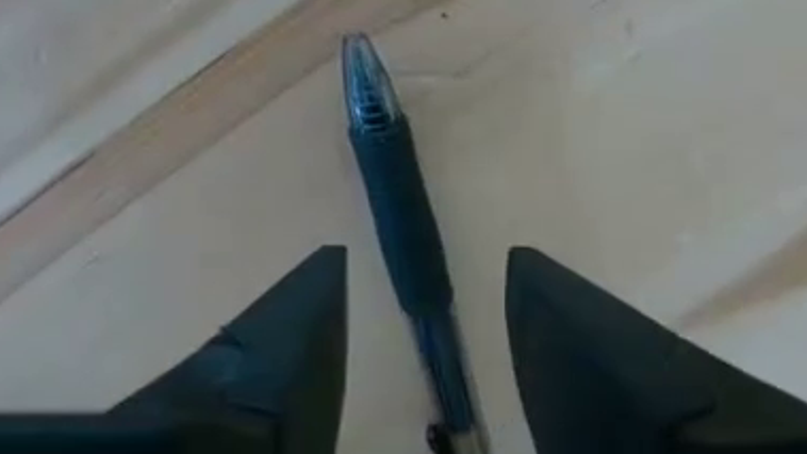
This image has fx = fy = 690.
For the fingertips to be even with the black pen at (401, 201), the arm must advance 0.016 metres.
